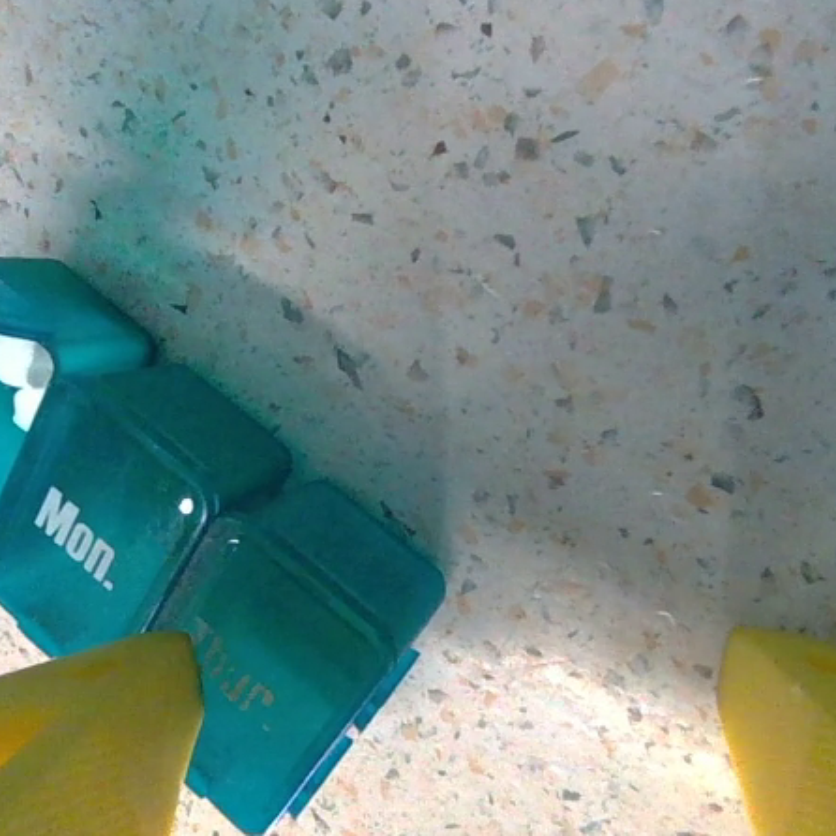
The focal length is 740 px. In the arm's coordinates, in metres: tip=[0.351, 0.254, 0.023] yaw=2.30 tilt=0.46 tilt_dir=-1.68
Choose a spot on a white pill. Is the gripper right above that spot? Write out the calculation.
White pill: pixel (19, 368)
Spot straight below the gripper: (485, 624)
Gap right in the picture ~ -0.069 m
Gap up in the picture ~ 0.036 m
Picture right, in the arm's axes = (cos(yaw), sin(yaw)) = (cos(2.30), sin(2.30)) = (-0.666, 0.746)
Picture up, in the arm's axes = (-sin(yaw), cos(yaw)) = (-0.746, -0.666)
Move = gap right * picture right + gap up * picture up = -0.069 * (-0.666, 0.746) + 0.036 * (-0.746, -0.666) = (0.019, -0.075) m
New position = tip + move = (0.351, 0.254) + (0.019, -0.075) = (0.370, 0.179) m
Length of the move = sqrt(0.019**2 + (-0.075)**2) = 0.077 m
Lined up (within 0.02 m)? 0.077 >= 0.02, so no
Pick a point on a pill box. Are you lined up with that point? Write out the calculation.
Pill box: pixel (164, 537)
Spot straight below the gripper: (485, 624)
Gap right in the picture ~ -0.036 m
Gap up in the picture ~ 0.017 m
Picture right, in the arm's axes = (cos(yaw), sin(yaw)) = (cos(2.30), sin(2.30)) = (-0.666, 0.746)
Picture up, in the arm's axes = (-sin(yaw), cos(yaw)) = (-0.746, -0.666)
Move = gap right * picture right + gap up * picture up = -0.036 * (-0.666, 0.746) + 0.017 * (-0.746, -0.666) = (0.011, -0.038) m
New position = tip + move = (0.351, 0.254) + (0.011, -0.038) = (0.362, 0.216) m
Length of the move = sqrt(0.011**2 + (-0.038)**2) = 0.040 m
Lined up (within 0.02 m)? 0.040 >= 0.02, so no
